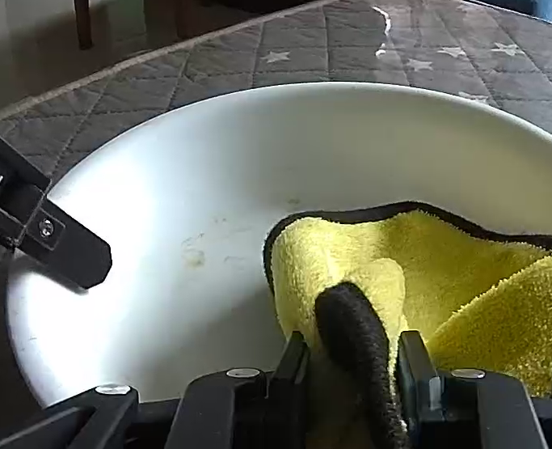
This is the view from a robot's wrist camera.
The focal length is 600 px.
Operator: What's the depth to pixel (507, 192)? In centimeters, please.
Robot: I'd say 24.7 centimeters.
Operator: Depth to pixel (174, 229), please. In centimeters, please.
Robot: Roughly 25.3 centimeters.
Operator: please estimate depth for pixel (69, 185)
In centimeters, please.
Robot: About 22.7 centimeters from the camera.
